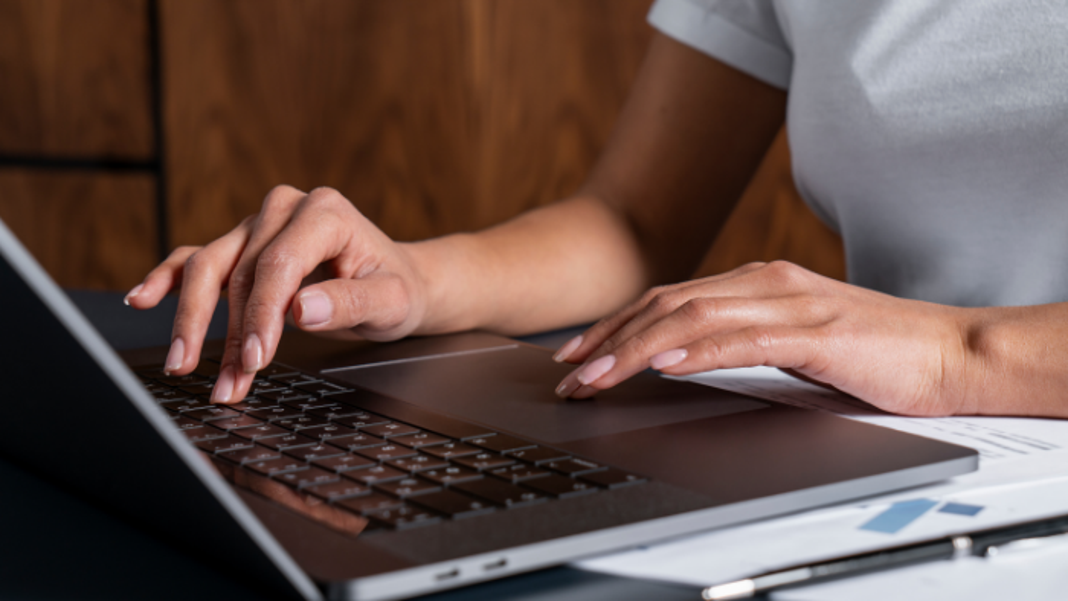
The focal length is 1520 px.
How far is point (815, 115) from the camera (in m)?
0.89
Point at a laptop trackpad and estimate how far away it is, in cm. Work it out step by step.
Location: (534, 401)
Edges: (330, 374), (766, 404)
Apparent span = √((766 - 330)² + (404 - 374)²) = 437 px
Actual span ≈ 18.3 cm
Depth = focal length · actual span / apparent span = 1520 · 18.3 / 437 = 63.7 cm
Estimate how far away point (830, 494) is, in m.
0.51
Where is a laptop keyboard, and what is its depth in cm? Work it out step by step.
Location: (368, 450)
Edges: (148, 391), (638, 482)
Apparent span = √((638 - 148)² + (482 - 391)²) = 498 px
Actual span ≈ 17.6 cm
Depth = focal length · actual span / apparent span = 1520 · 17.6 / 498 = 53.7 cm
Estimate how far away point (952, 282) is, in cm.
86.2
